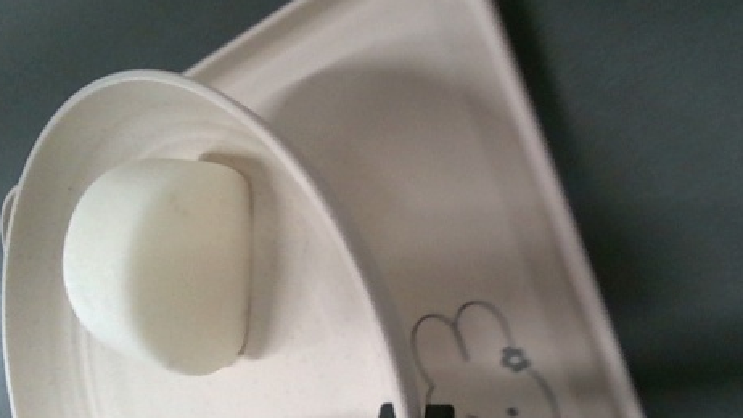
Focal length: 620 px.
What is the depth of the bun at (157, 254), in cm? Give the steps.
Actual size ~ 5.7 cm
Edges: (157, 159), (157, 365)
Size in pixels = 365 - 159 = 206 px
Depth = focal length * actual size / size in pixels = 620 * 5.7 / 206 = 17.2 cm
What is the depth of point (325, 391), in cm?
18.9
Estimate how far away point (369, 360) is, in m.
0.180
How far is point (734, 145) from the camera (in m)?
0.182
